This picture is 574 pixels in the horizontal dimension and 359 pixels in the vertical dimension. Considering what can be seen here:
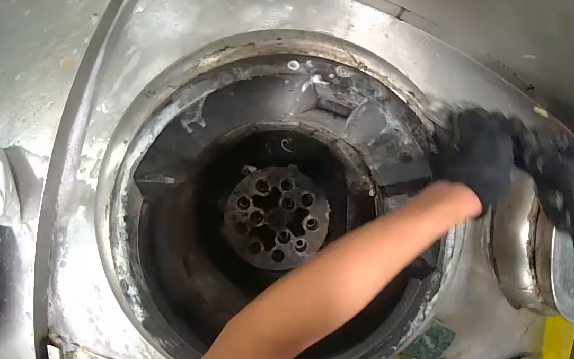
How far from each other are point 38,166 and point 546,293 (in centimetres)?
91.1

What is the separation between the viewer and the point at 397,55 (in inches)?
20.73

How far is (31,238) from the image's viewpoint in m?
0.42

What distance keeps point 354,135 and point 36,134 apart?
50.6cm

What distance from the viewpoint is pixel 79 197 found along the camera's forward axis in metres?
0.48

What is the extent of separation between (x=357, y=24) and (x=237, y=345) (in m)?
0.53

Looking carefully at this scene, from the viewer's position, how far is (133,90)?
19.26 inches

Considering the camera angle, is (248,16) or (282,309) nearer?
(282,309)

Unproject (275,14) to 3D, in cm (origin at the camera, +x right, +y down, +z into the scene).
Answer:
(-2.3, -28.5, 50.7)

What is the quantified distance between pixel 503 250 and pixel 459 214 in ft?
1.11

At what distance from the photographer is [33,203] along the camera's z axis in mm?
420

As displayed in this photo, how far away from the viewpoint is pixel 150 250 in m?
0.36

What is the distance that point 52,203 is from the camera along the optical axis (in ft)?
1.52

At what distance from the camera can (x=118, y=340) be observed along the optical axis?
19.04 inches

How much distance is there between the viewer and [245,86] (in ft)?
1.21

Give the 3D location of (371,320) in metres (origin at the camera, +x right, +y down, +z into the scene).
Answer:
(0.108, 0.178, 0.379)

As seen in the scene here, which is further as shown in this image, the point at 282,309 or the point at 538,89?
the point at 538,89

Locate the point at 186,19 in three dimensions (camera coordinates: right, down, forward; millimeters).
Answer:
(-172, -280, 494)

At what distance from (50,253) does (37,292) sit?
0.247ft

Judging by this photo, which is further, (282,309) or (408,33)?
(408,33)

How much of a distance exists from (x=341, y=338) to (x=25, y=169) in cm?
57.3
